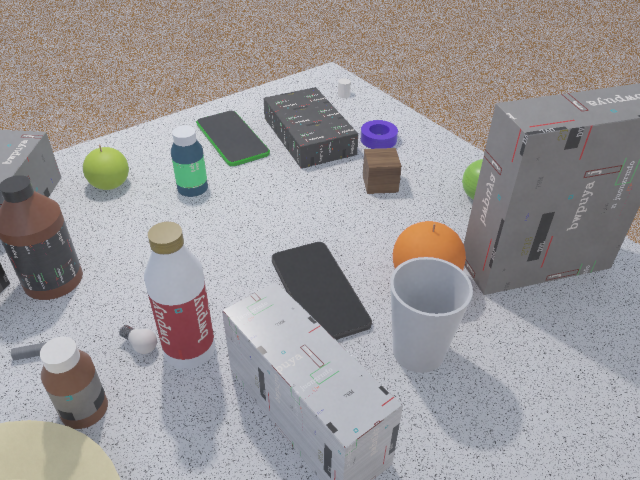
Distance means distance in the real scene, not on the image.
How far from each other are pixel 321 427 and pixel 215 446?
13.4 cm

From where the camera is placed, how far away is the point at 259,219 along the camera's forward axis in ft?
2.62

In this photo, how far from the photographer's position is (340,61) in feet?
8.62

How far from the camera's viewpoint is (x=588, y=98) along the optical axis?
60.9 cm

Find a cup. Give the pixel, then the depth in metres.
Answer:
(428, 295), 0.624 metres

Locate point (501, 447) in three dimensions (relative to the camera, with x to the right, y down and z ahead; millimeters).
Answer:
(168, 192, 557)

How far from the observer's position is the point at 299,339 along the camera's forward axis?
52.8cm

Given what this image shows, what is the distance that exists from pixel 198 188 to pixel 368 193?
0.23 m

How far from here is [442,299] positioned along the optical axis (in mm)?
618

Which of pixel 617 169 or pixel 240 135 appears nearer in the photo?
pixel 617 169

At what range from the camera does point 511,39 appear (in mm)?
2819

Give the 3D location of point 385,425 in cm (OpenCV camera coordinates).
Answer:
(5.2, 14.7, 47.9)

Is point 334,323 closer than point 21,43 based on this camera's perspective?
Yes

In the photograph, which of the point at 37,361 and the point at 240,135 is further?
the point at 240,135

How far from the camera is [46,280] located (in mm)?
669

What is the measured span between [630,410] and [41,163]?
758 mm

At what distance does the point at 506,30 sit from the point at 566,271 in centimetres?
249.4

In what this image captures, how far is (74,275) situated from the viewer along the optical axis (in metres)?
0.69
